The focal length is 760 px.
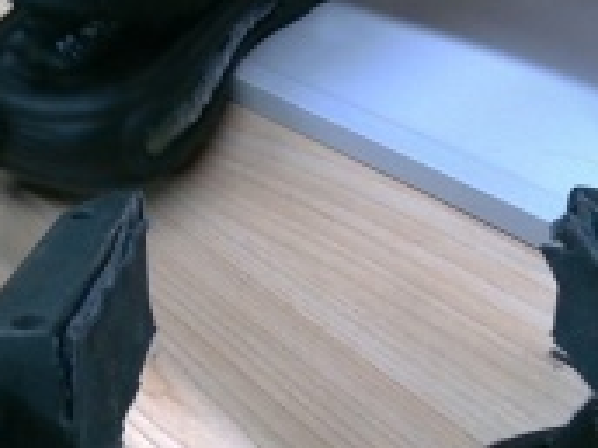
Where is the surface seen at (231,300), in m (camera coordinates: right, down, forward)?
(-0.019, 0.021, 0.213)

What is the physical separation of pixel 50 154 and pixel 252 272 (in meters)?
0.067

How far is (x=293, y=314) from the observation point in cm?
20.7

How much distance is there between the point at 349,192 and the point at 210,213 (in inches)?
1.69

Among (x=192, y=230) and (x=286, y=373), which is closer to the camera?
(x=286, y=373)

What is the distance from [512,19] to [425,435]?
0.482 ft

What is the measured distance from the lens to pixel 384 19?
26.5 centimetres

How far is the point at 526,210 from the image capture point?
20.6 cm

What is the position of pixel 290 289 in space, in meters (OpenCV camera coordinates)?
(-0.002, 0.018, 0.213)

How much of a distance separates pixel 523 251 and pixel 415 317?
37mm

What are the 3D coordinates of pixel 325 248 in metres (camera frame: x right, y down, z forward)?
(0.007, 0.007, 0.219)

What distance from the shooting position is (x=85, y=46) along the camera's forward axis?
0.713 ft

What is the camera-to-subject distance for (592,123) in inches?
8.72

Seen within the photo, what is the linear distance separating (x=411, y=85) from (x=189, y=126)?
0.072 meters

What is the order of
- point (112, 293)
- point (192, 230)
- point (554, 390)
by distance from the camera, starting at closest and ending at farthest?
point (112, 293) < point (554, 390) < point (192, 230)

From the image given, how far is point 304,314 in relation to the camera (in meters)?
0.207

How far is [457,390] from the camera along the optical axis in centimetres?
18.9

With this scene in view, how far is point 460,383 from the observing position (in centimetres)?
19.0

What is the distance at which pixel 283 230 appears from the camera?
0.739 ft

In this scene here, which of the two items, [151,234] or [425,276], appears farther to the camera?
[151,234]

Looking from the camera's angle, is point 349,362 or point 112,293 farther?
point 349,362

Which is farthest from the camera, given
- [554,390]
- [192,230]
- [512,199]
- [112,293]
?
[192,230]

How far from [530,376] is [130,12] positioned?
0.145 m
